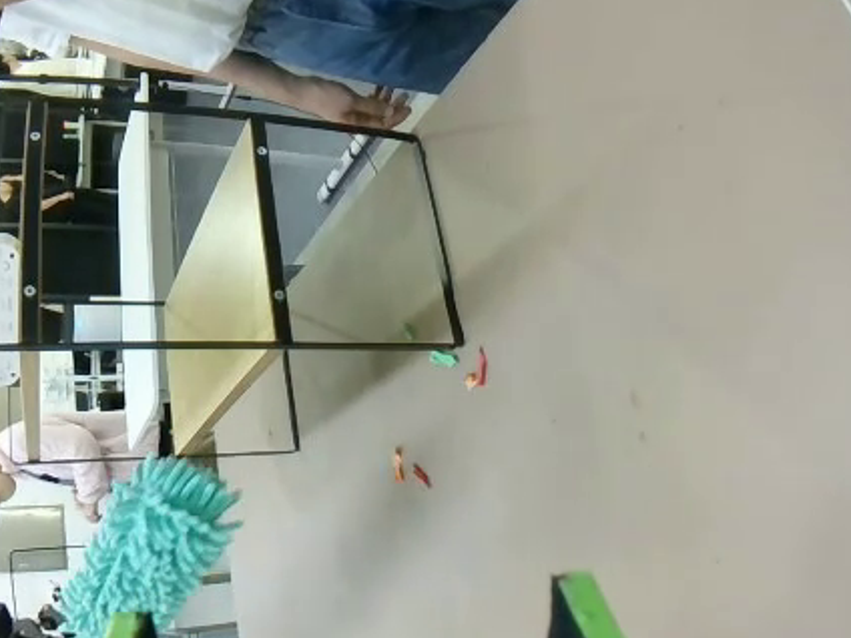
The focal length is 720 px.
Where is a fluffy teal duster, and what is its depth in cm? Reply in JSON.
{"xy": [163, 536], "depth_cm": 56.3}
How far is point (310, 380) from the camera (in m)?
0.887
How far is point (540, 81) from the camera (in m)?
0.473
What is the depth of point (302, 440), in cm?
91.1
